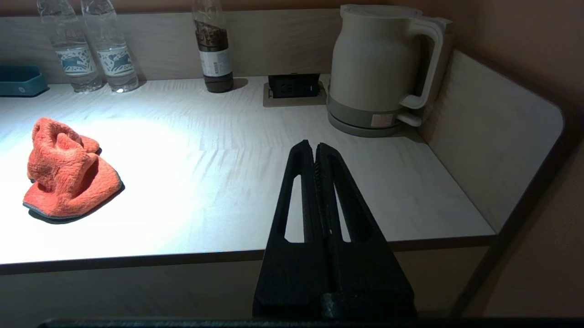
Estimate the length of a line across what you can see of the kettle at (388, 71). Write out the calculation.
True size ≈ 16.3 cm
Opposite edges: (332, 64), (435, 78)
Size in the image = sqrt((435 - 332)^2 + (78 - 64)^2) = 104 px
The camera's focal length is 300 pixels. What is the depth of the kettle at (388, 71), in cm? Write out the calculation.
Distance = focal length * true size / size in the image = 300 * 16.3 / 104 = 47.0 cm
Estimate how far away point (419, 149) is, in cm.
47.4
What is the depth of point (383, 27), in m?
0.408
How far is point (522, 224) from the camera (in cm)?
32.3
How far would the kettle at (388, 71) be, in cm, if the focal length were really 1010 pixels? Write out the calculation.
Distance = focal length * true size / size in the image = 1010 * 16.3 / 104 = 158.3 cm
